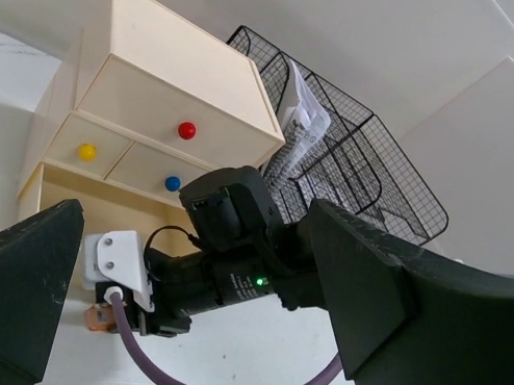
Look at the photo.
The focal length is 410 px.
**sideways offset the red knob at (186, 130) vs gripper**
0.017 m to the left

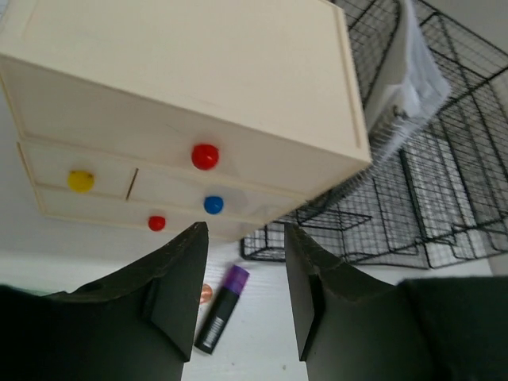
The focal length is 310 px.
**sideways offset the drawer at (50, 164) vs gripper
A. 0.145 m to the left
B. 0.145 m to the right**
A

